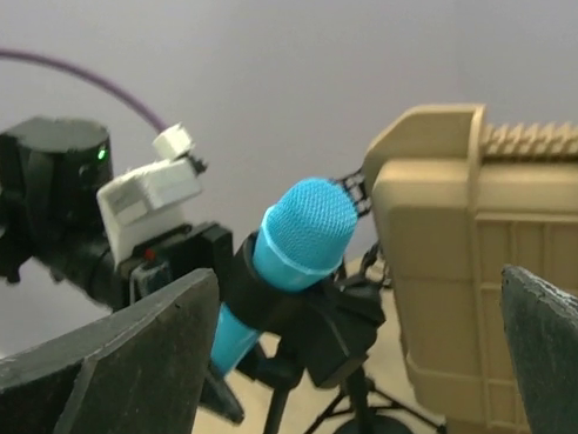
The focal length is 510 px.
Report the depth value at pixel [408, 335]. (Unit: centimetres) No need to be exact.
approximately 33 cm
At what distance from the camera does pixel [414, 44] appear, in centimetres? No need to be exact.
approximately 89 cm
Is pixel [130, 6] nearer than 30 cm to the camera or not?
no
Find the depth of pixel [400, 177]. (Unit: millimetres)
approximately 266 mm
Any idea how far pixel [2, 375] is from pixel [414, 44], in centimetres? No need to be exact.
approximately 92 cm
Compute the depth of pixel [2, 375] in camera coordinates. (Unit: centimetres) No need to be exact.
approximately 7 cm
